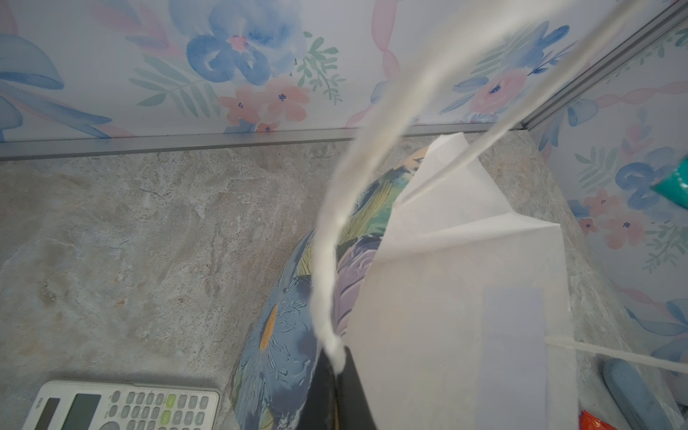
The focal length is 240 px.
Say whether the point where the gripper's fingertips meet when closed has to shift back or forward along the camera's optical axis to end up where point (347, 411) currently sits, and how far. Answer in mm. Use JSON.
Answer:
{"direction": "back", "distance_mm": 31}

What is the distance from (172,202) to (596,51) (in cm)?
85.0

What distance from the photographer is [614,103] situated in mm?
577

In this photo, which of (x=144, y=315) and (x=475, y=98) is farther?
(x=475, y=98)

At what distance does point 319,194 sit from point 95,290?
1.034ft

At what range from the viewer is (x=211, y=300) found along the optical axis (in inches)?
12.67

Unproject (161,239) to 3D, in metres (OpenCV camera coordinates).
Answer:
(-0.241, 0.024, 0.327)

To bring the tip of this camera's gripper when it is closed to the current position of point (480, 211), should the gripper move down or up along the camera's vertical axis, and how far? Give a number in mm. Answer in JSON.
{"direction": "up", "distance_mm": 56}

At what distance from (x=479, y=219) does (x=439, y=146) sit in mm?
65

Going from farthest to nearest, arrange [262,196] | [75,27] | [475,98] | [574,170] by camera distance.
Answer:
[574,170] > [475,98] > [262,196] > [75,27]

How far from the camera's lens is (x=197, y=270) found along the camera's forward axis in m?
0.329

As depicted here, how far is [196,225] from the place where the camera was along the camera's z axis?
1.138ft

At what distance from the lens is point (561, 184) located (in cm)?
69.4

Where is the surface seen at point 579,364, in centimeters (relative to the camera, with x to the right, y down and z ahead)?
(47.6, 26.6, 47.4)

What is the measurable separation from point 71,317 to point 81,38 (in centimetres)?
28.5

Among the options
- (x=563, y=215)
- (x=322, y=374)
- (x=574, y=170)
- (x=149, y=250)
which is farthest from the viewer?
(x=574, y=170)

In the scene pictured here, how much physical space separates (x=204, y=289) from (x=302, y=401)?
0.989 ft

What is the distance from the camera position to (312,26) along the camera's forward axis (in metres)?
0.315

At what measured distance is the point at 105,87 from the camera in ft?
0.993

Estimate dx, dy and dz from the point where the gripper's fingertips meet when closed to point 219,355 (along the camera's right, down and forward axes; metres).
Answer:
(-0.150, 0.109, 0.210)

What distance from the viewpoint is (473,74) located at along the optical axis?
488 mm

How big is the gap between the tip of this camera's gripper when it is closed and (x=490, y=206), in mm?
130

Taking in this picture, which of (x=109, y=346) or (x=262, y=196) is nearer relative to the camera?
(x=109, y=346)

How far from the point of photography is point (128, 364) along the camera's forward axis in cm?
27.5

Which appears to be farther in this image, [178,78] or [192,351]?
[178,78]

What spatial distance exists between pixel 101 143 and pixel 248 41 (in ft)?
0.840

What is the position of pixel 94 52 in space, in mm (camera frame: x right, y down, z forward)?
(-271, -175, 267)
